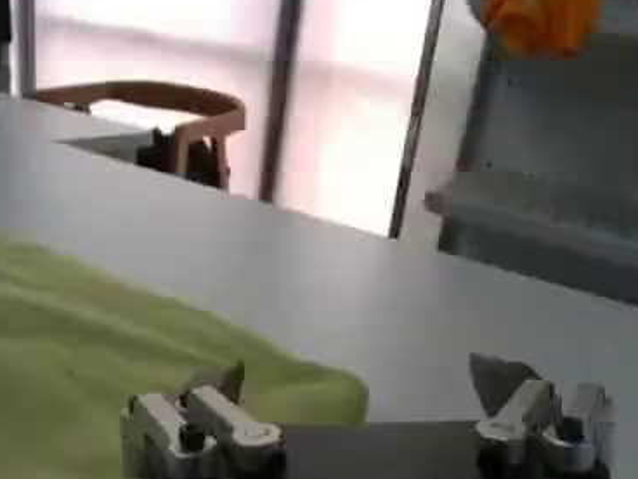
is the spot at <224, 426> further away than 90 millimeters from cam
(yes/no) yes
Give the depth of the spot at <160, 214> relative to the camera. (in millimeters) 543 millimeters or so.
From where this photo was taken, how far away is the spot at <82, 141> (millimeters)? Its depth is about 821 millimeters.
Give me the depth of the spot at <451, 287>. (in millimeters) Estimated at 469 millimeters.
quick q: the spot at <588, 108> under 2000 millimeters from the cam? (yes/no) yes
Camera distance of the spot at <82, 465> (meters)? Roughly 0.229 meters from the viewpoint.
